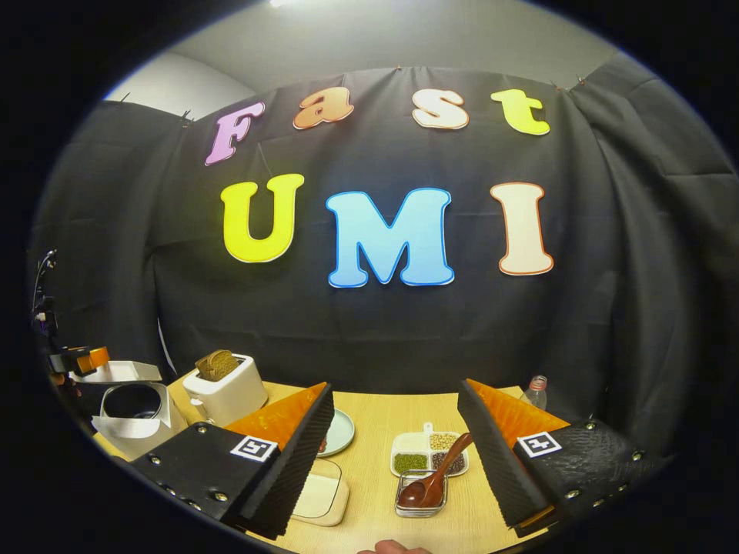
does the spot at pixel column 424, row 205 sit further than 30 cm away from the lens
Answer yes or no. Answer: yes
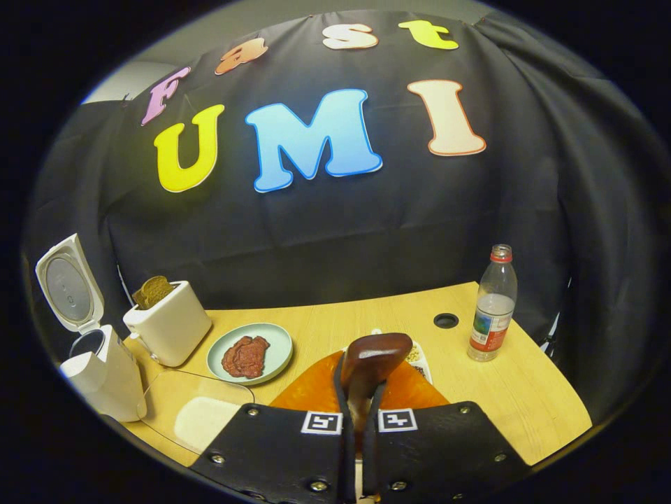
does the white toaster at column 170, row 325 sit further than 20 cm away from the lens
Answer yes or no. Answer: yes
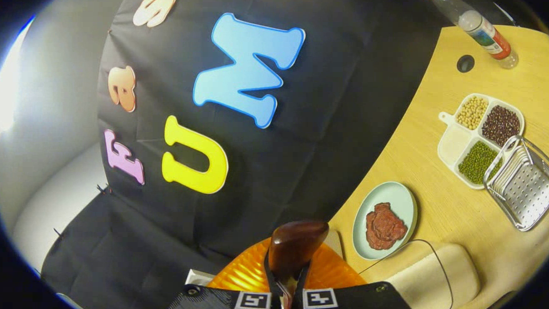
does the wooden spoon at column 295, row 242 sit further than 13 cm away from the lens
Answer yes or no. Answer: no
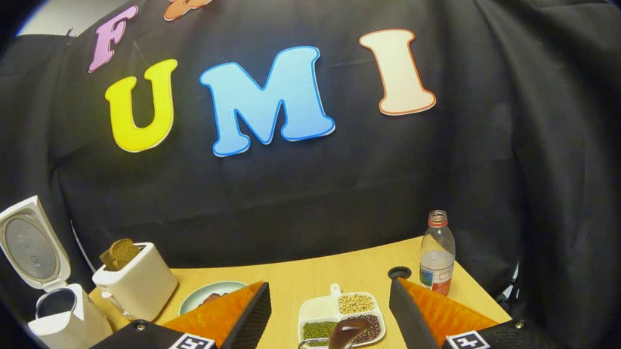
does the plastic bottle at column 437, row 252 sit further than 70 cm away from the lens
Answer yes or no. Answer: no
